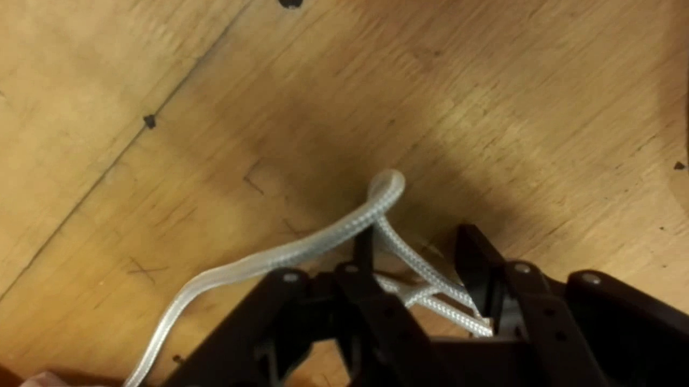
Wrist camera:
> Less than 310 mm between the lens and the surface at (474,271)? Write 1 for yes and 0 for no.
1
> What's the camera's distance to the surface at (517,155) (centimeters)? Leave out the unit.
15.8
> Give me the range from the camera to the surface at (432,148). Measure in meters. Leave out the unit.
0.156
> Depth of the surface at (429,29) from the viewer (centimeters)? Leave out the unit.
14.0
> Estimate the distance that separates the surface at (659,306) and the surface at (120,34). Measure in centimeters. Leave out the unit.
18.8
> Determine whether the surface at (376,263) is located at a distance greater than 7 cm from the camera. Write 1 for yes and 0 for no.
1
